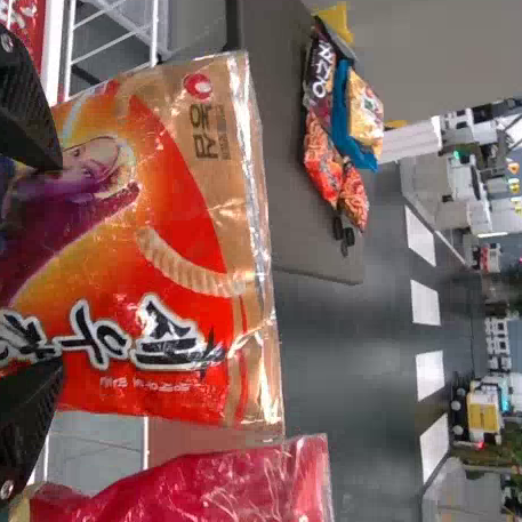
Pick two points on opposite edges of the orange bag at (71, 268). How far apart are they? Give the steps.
Physical size ≈ 11.7 cm
Edge pixels: (71, 101), (71, 408)
Size in pixels = 408 - 101 = 307 px
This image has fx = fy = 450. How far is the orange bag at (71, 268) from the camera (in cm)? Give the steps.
Depth = focal length * physical size / size in pixels = 450 * 11.7 / 307 = 17.1 cm
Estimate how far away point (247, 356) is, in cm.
15.4
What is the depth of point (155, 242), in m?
0.156
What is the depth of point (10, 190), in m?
0.171
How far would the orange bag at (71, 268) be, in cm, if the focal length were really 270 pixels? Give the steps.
Depth = focal length * physical size / size in pixels = 270 * 11.7 / 307 = 10.3 cm
